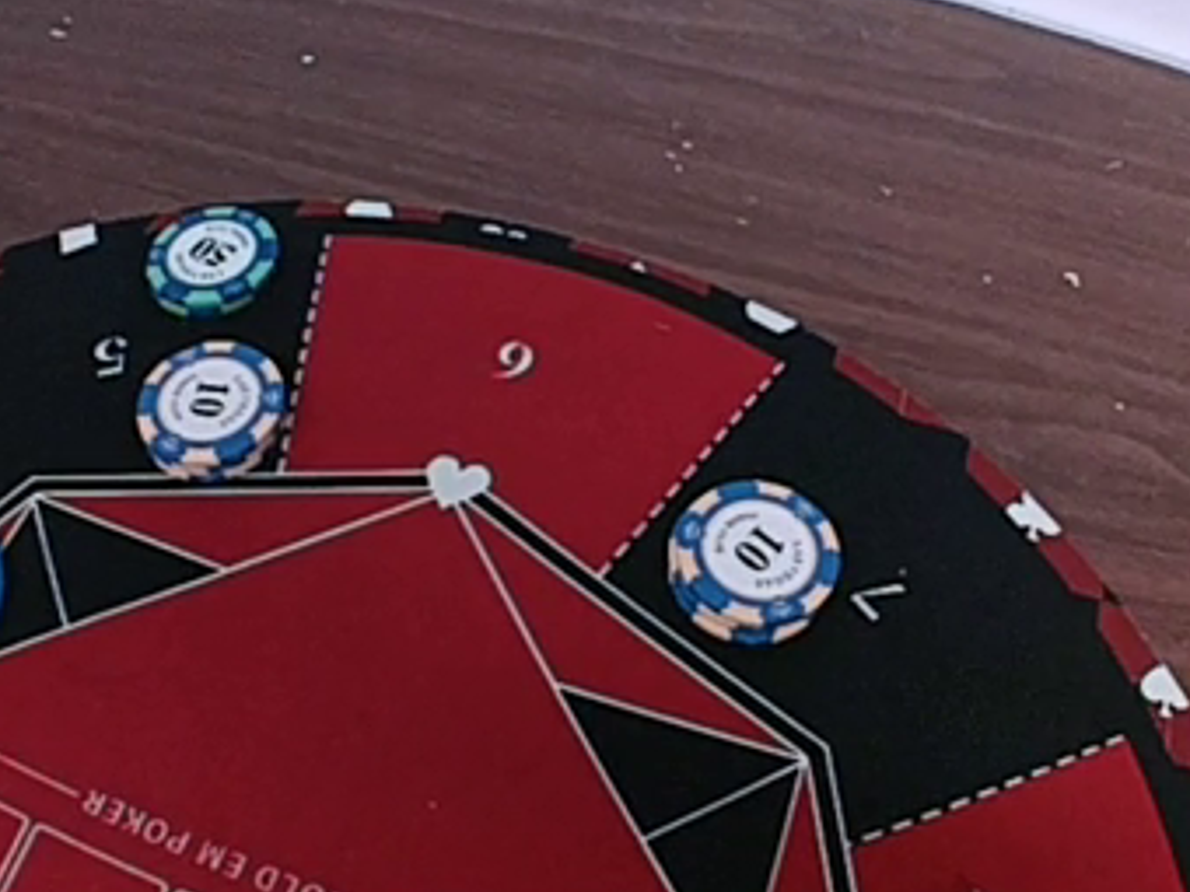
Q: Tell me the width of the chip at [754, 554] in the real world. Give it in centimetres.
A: Looks like 4.1 centimetres.
